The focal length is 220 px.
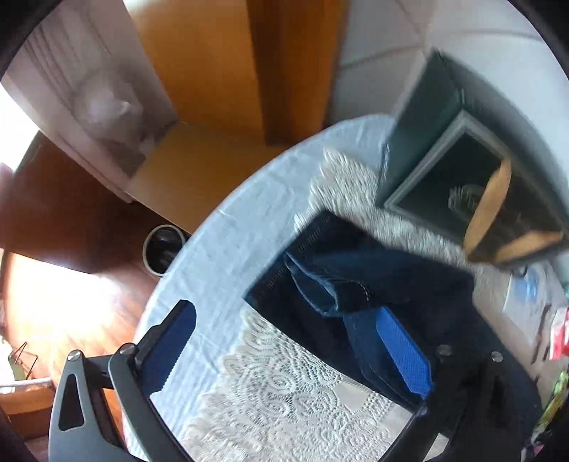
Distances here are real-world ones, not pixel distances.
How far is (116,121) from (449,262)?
0.99 m

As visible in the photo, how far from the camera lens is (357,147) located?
261 millimetres

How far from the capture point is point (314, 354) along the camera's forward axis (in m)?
0.19

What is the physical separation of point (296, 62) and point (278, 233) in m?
0.31

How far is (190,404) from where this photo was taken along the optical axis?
0.586ft

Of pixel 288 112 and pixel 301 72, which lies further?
pixel 288 112

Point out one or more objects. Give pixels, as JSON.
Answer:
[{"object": "dark gift bag", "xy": [469, 185]}, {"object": "jeans", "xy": [356, 270]}]

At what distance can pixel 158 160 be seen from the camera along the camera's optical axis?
19.63 inches

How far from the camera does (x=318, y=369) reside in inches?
7.56

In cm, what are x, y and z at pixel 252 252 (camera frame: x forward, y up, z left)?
(22.7, -1.5, 3.3)

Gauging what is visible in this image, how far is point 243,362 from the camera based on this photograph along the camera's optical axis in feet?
0.64

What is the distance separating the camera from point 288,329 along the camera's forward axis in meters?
0.20

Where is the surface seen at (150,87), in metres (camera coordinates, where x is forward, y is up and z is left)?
(0.497, 0.503, 0.446)

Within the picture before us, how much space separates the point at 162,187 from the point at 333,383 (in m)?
0.53

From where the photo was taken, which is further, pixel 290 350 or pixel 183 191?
pixel 183 191

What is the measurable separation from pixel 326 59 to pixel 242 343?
0.42 m

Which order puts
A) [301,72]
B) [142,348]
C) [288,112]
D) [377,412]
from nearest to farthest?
[142,348], [377,412], [301,72], [288,112]

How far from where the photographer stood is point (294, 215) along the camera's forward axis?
23.7 cm
